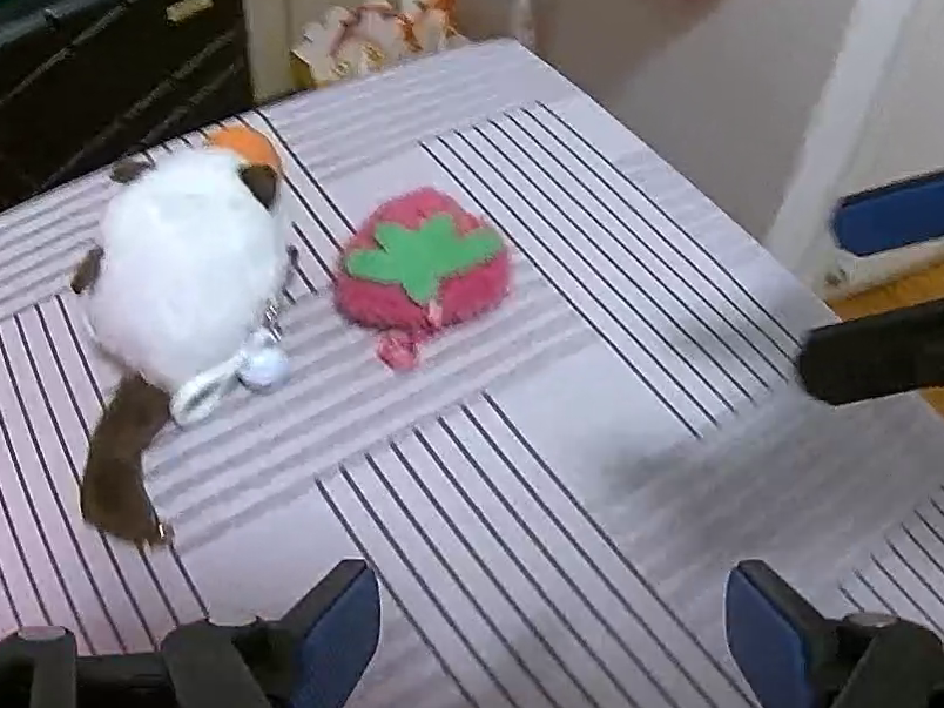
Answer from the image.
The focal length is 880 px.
I need the white plush bird at the red strawberry plush. Do I move it left or right in the picture?
right
Quick one: the red strawberry plush wider than 4 cm? Reply YES or NO.
YES
